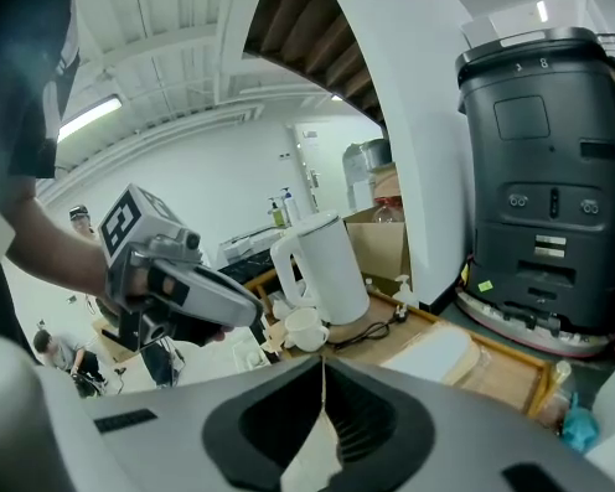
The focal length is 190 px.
Prompt: State how much farther from the camera point column 268, row 156 is than point column 189, row 166. Tell me briefly.
Response: About 1.4 feet.

Prompt: Could you estimate how far point column 371, row 97 is from the camera? Tell me briefly.
Response: 6.0 feet from the camera.

Prompt: Estimate how far point column 189, row 166 lies from point column 301, row 140 in the physical scene. Tell me briefly.
Response: ~5.9 feet

Prompt: Depth of point column 404, row 367 from the viewer? Tell me briefly.
Response: Its depth is about 0.8 feet.

Prompt: how far point column 268, row 156 from point column 190, row 221
Tell me briefly.
Response: Close to 5.0 feet.

Prompt: Given point column 190, row 221 and point column 301, row 140, return the one farther from the camera. Tell me briefly.
Response: Point column 301, row 140, I'd say.

